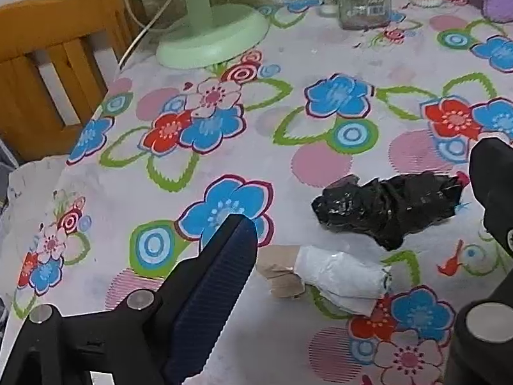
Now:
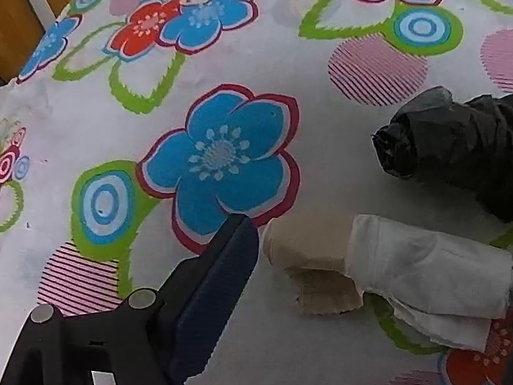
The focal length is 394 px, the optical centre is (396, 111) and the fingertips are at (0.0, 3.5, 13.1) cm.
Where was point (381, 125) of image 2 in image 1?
[315, 197]
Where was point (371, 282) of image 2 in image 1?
[308, 278]
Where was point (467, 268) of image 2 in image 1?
[358, 270]
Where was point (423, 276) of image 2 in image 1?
[336, 276]
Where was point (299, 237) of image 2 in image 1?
[272, 257]
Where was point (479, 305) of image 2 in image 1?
[368, 291]
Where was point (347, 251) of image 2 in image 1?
[295, 261]
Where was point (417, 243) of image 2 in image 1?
[332, 258]
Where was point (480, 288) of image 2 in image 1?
[367, 282]
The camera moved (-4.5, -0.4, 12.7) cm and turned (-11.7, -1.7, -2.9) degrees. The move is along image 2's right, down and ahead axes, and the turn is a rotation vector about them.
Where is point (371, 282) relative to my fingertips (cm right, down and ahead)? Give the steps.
Same point in image 1: (308, 278)
Lens distortion: too large to triangulate
Depth by eye ≈ 12.4 cm
Right of the camera ≈ -0.8 cm
Down from the camera ≈ 5.7 cm
From the fingertips = (right, down, depth) − fingertips = (-0.8, 5.7, 12.4) − (0.0, 3.5, 13.1) = (-0.8, 2.2, -0.7) cm
Between the fingers? no
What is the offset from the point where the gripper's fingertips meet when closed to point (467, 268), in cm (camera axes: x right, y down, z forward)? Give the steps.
Same point in image 1: (358, 270)
Lens distortion: too large to triangulate
Depth by eye ≈ 12.3 cm
Right of the camera ≈ 2.4 cm
Down from the camera ≈ 5.2 cm
From the fingertips = (right, down, depth) − fingertips = (2.4, 5.2, 12.3) − (0.0, 3.5, 13.1) = (2.4, 1.7, -0.8) cm
Between the fingers? maybe
